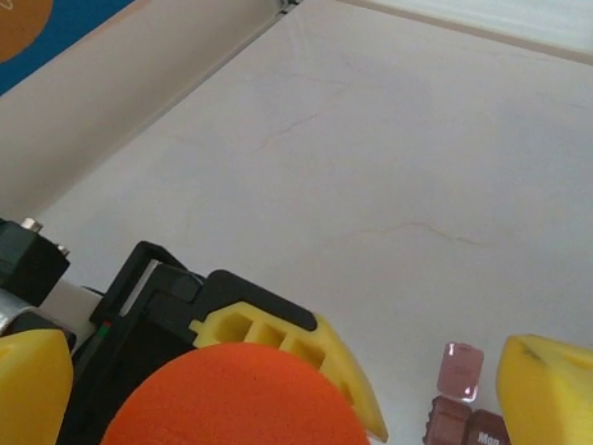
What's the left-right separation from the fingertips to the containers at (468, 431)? Right: 13.3 cm.
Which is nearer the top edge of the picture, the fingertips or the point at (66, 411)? The fingertips.
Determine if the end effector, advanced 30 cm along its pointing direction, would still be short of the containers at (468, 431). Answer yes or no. No.
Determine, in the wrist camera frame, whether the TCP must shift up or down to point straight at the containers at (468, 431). Down.
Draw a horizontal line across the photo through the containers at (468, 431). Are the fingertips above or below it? Above.
